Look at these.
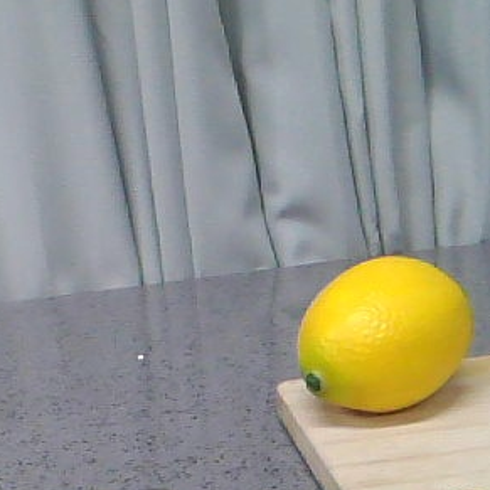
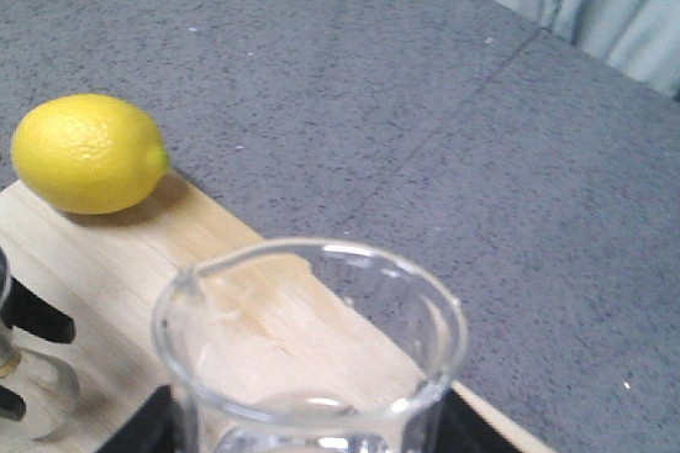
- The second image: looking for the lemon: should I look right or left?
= left
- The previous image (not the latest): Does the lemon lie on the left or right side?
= right
